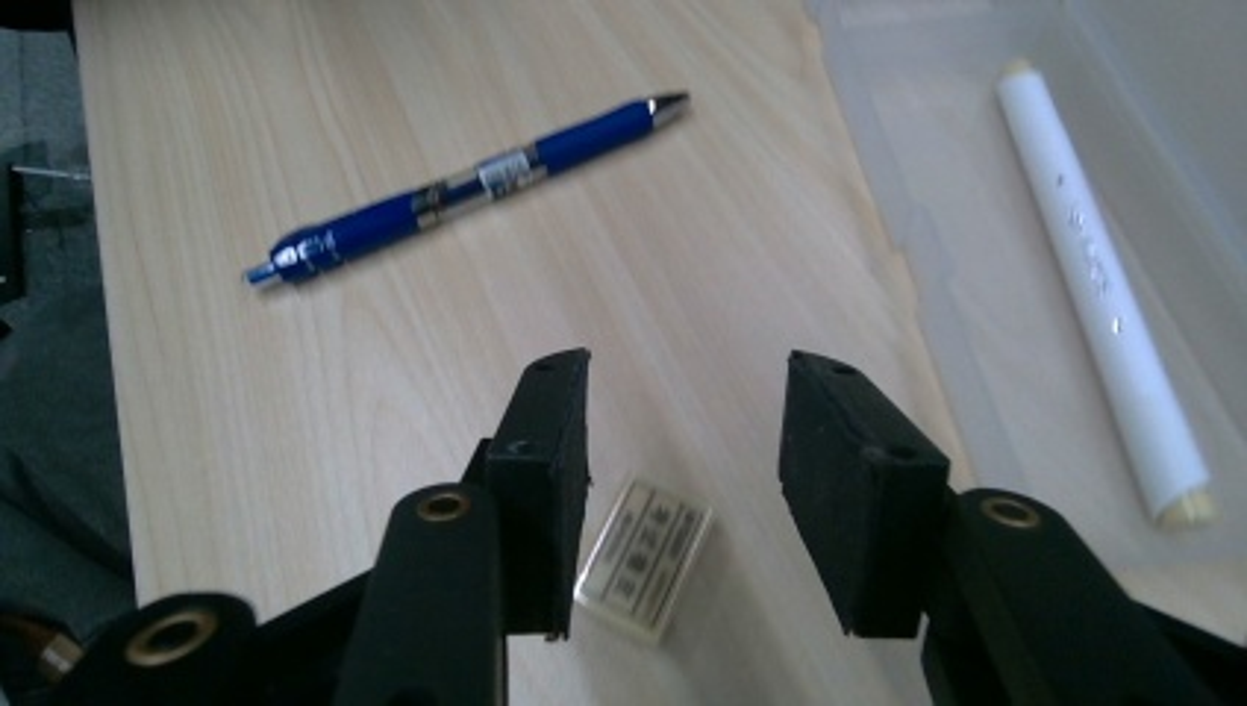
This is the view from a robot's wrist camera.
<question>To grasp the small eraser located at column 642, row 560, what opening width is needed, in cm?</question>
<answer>2.1 cm</answer>
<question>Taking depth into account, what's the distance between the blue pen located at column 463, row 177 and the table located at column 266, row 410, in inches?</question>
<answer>3.5 in</answer>
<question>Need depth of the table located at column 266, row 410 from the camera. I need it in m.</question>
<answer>0.176 m</answer>
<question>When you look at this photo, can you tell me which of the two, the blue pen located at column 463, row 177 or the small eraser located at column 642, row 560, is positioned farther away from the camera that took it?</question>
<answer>the blue pen</answer>
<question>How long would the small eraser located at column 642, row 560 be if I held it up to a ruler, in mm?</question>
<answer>30 mm</answer>
